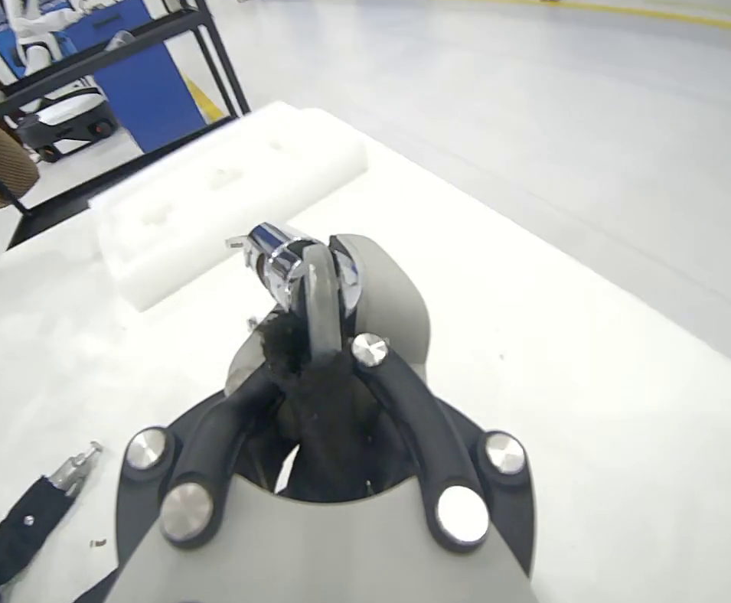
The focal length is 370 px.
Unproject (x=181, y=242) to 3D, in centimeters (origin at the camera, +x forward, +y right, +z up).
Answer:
(34.0, -18.1, 5.5)

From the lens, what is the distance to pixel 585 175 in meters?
1.284

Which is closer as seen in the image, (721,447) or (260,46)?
(721,447)

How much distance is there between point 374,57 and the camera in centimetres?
239.3

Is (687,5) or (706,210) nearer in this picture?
(706,210)

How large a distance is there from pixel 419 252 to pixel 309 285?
0.249 metres

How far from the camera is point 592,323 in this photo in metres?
0.260

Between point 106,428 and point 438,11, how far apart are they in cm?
371.8

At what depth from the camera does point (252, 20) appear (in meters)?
3.923

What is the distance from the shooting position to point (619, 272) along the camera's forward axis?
1023 millimetres

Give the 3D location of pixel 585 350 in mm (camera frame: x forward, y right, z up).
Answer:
(250, 141, -32)

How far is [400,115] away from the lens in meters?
1.792

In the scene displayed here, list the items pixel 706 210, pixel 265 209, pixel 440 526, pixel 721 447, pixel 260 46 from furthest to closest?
pixel 260 46
pixel 706 210
pixel 265 209
pixel 721 447
pixel 440 526

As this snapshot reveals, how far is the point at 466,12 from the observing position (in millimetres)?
2687

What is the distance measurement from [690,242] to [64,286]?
1416 millimetres

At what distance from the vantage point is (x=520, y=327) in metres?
0.268

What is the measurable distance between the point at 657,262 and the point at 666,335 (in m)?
0.985

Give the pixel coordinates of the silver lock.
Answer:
(279, 262)
